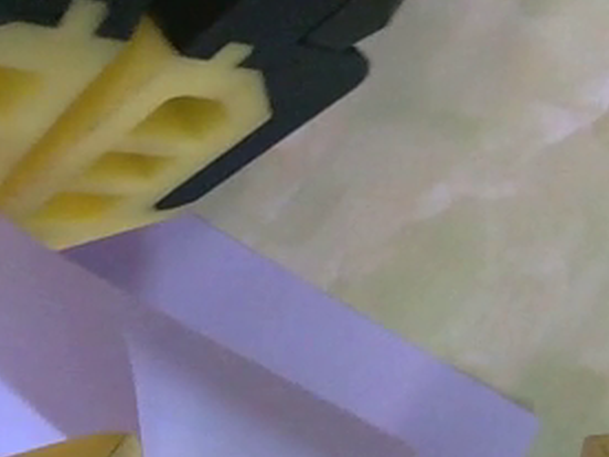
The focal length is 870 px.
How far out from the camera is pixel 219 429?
0.506 feet

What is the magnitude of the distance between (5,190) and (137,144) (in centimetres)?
1.7

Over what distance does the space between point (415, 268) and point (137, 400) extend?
5.6cm

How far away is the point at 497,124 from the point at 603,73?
0.022 meters

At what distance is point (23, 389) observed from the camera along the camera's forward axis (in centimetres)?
17.0

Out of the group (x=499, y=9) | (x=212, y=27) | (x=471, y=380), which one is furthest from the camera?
(x=499, y=9)

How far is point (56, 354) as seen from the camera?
0.171 metres

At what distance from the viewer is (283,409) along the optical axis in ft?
0.498

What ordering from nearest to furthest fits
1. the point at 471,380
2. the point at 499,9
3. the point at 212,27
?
the point at 212,27 < the point at 471,380 < the point at 499,9

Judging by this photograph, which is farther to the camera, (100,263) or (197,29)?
(100,263)

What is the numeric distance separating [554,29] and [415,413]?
76 mm

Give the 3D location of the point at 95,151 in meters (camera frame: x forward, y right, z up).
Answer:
(0.097, -0.023, 0.009)

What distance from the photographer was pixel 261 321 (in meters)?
0.159

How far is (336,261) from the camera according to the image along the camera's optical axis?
0.519 ft

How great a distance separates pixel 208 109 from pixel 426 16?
8.4 cm

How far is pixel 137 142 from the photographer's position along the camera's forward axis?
0.099m

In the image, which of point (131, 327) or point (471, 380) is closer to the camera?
point (471, 380)

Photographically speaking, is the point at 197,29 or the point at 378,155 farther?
the point at 378,155

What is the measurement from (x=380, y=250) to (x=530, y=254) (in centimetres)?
2.6

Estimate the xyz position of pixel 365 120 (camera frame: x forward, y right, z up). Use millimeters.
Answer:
(166, 12, 21)

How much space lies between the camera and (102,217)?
0.118 m

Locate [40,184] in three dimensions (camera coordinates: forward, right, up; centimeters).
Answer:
(10.1, -3.0, 0.5)

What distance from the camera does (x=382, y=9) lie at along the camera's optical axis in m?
0.087
